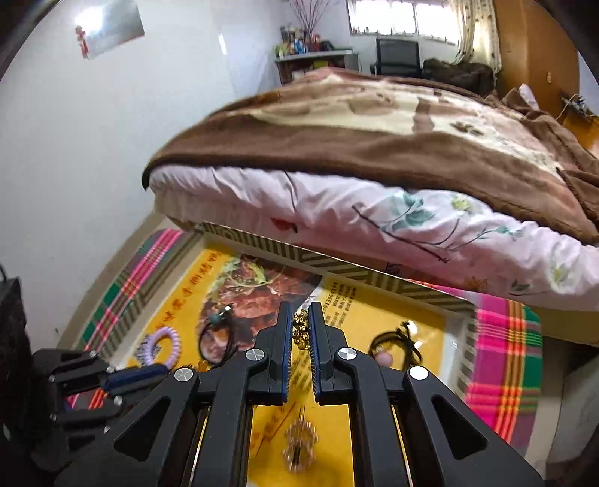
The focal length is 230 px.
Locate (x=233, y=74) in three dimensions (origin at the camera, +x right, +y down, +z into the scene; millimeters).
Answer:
(-513, -1419, 1397)

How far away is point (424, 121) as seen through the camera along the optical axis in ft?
1.96

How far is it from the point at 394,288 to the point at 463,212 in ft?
0.83

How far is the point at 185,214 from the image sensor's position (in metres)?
0.61

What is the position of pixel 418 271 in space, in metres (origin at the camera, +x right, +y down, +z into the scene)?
(0.213, 0.035, 0.366)

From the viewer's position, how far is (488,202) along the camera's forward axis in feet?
1.09

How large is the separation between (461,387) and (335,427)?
10.3cm

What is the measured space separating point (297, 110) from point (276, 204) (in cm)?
41.3

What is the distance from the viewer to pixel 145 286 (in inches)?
8.92

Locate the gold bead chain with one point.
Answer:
[300, 332]

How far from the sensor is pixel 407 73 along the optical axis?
1493 millimetres

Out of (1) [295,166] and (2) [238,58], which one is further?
(2) [238,58]

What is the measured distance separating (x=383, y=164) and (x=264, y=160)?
266 millimetres

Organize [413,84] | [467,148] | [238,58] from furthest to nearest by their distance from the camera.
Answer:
[238,58] > [413,84] > [467,148]

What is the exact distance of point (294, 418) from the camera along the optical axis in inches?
5.89

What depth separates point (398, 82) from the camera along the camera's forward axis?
42.22 inches

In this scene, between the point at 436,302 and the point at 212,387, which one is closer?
the point at 212,387

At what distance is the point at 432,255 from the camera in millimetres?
340
